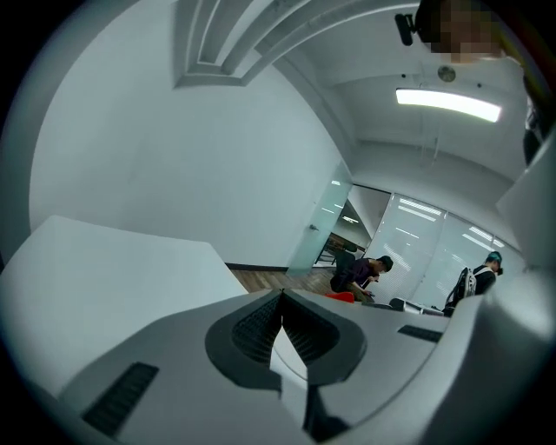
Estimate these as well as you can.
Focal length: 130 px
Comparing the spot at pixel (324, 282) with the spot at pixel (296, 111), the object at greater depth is the spot at pixel (324, 282).
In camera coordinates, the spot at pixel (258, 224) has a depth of 1.64m.
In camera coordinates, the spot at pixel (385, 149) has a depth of 2.15m.
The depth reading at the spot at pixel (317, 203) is 2.18m.
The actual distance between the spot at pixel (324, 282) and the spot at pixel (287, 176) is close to 2.29m.
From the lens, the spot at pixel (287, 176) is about 1.63m away.
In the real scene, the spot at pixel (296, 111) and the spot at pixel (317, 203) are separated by 1.42m, point to point.
